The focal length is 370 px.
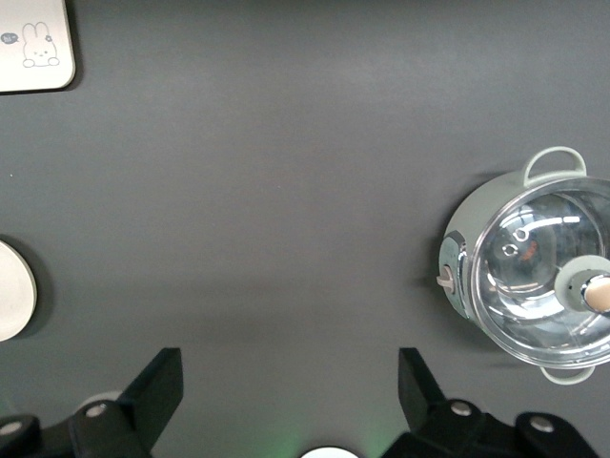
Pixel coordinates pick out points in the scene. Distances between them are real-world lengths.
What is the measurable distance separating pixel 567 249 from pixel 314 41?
460mm

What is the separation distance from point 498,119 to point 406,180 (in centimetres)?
15.9

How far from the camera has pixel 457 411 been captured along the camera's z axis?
103 mm

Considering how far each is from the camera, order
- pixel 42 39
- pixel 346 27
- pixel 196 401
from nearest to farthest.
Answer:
pixel 346 27
pixel 42 39
pixel 196 401

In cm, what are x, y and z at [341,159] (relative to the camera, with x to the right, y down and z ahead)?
(5.2, -10.8, 56.7)

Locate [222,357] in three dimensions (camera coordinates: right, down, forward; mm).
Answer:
(-149, 222, 645)

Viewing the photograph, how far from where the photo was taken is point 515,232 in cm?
43.2

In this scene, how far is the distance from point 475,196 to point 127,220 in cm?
54.7

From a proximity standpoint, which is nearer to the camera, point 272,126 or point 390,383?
point 272,126

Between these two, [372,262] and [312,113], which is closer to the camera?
[312,113]

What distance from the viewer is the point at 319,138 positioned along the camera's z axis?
56.4cm

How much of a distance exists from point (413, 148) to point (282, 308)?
0.33m

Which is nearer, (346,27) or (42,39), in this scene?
(346,27)

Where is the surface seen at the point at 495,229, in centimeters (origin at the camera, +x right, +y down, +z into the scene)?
(22.6, -0.1, 44.1)

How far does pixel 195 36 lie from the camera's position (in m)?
0.55

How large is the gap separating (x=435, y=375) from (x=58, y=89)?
2.534 feet

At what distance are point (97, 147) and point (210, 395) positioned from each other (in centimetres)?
46.7

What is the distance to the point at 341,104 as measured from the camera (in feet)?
1.81

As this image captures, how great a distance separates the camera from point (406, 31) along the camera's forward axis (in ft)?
1.73

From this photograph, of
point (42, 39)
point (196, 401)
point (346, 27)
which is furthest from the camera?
point (196, 401)

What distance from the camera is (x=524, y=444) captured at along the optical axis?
0.09 metres

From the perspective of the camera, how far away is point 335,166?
1.869ft

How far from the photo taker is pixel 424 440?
3.45 inches
